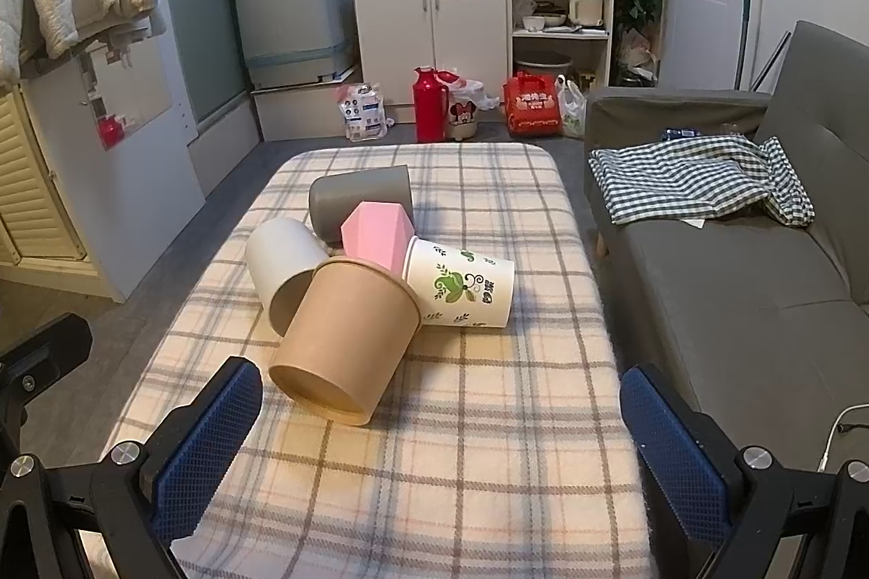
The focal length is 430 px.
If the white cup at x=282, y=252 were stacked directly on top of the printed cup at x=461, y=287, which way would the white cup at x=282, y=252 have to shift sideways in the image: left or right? Right
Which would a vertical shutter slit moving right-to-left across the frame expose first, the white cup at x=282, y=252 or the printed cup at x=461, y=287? The printed cup
